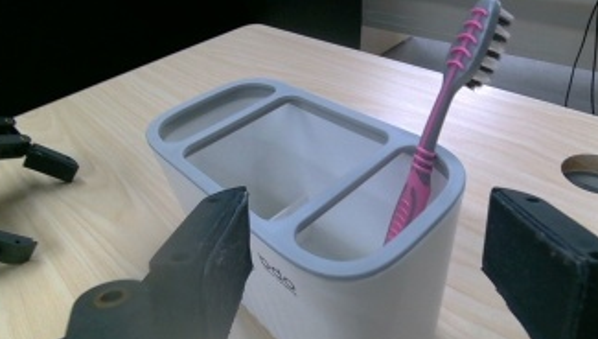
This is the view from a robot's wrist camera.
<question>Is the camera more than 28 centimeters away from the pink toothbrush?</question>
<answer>No</answer>
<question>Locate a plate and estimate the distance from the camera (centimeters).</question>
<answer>I don't see any plate in this image.</answer>
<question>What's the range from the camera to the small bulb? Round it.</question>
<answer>This image doesn't seem to have a small bulb in it.</answer>
